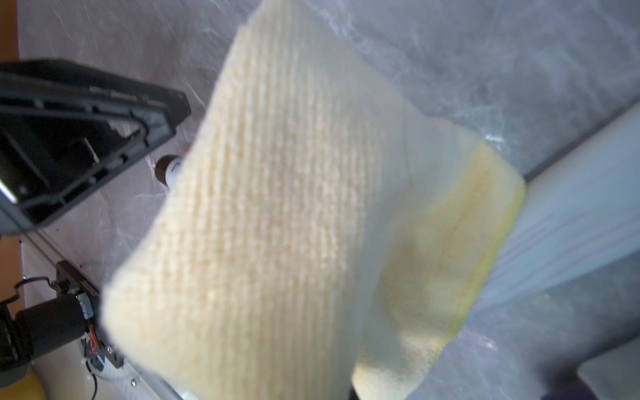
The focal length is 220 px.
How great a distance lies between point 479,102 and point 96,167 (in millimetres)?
205

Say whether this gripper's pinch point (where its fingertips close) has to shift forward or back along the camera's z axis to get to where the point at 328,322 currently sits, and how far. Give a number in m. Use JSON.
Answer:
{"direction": "back", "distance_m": 0.046}

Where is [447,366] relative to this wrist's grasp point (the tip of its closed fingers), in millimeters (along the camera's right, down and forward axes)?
(80, 45, 38)

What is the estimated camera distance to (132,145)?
0.417ft

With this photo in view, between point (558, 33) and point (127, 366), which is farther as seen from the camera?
point (127, 366)

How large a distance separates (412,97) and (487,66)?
0.04 meters

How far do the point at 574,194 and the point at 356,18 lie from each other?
5.39 inches

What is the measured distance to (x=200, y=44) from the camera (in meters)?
0.20

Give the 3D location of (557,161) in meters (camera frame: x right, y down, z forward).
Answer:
(0.109, -0.014, 0.099)

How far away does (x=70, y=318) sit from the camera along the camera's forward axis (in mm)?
313

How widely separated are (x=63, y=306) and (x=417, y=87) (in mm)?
493

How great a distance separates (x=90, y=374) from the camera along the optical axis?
372 mm

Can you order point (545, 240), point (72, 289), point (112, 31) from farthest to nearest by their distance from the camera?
point (72, 289) → point (112, 31) → point (545, 240)

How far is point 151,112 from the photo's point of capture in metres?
0.12

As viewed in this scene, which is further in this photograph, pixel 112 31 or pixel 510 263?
pixel 112 31

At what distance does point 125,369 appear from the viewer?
317 mm

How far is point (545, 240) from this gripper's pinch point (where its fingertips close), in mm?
104

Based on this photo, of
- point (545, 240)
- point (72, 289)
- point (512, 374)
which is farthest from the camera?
point (72, 289)

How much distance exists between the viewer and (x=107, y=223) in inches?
11.75

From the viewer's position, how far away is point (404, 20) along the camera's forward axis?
127mm

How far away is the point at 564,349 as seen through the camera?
110mm

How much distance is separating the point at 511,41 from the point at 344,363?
14.8 centimetres

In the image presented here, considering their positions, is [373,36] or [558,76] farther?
[373,36]

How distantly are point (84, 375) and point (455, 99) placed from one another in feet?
2.12

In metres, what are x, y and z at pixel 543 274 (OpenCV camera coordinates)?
(0.105, 0.034, 0.101)

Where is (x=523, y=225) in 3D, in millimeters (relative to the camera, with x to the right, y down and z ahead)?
(91, 12, 97)

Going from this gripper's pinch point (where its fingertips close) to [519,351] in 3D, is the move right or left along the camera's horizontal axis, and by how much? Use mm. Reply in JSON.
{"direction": "right", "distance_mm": 108}
